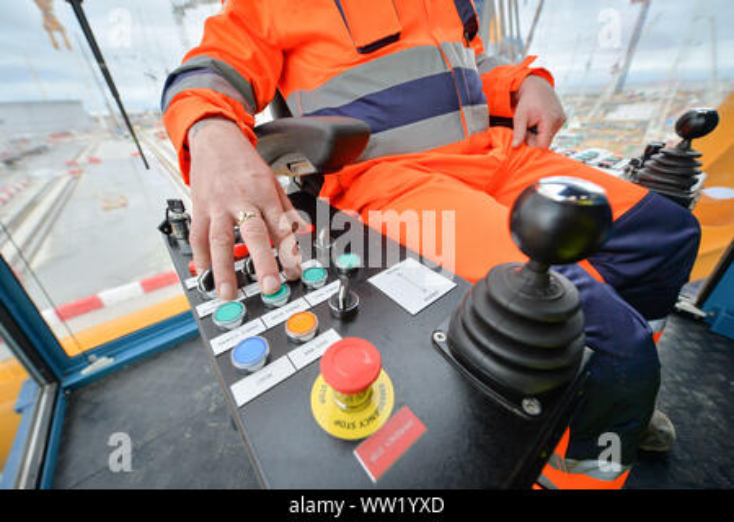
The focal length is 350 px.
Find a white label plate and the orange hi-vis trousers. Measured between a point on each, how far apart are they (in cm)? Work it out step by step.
White label plate: at (411, 284), depth ~ 36.7 cm
Orange hi-vis trousers: at (597, 278), depth ~ 44.4 cm
Gap across the image ~ 24.3 cm
Depth gap = 44.4 - 36.7 = 7.7 cm
Distance = sqrt(gap across the image**2 + depth gap**2) = sqrt(24.3**2 + 7.7**2) = 25.5 cm
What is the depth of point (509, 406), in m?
0.27
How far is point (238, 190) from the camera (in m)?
0.36
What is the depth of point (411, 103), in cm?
53.5
